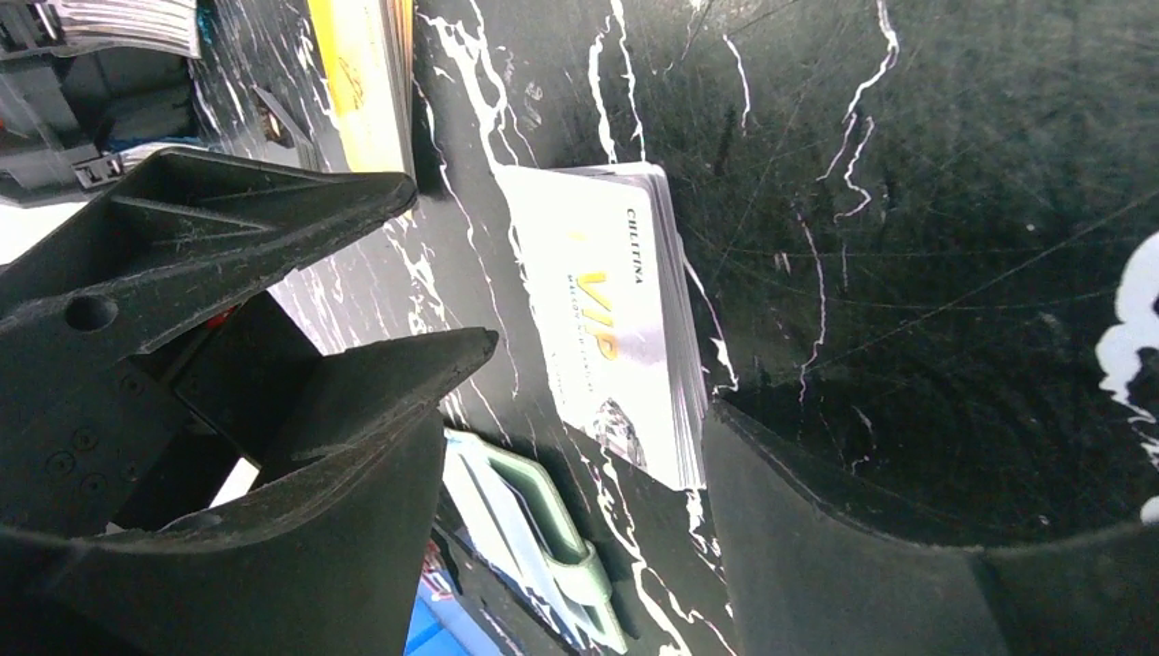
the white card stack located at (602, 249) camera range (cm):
14.2
